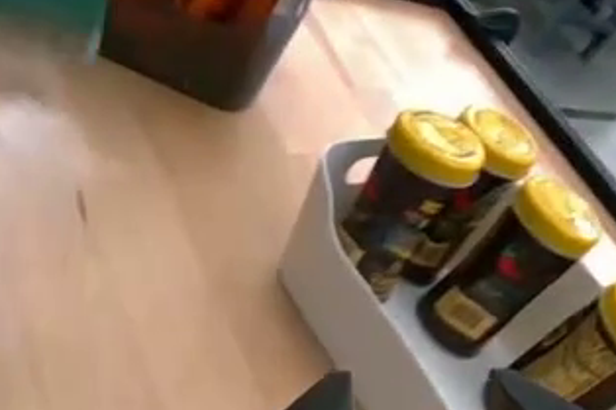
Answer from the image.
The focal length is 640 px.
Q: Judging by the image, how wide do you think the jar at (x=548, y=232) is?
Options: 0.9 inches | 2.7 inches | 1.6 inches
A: 1.6 inches
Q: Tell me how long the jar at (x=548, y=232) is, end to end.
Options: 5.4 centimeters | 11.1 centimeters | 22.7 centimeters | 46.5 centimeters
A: 11.1 centimeters
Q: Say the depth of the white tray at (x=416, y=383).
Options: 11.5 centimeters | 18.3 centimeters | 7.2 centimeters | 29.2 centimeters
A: 29.2 centimeters
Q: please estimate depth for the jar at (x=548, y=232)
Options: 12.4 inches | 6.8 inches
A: 12.4 inches
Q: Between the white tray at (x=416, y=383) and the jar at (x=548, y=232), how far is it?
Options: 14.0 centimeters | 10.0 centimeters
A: 10.0 centimeters
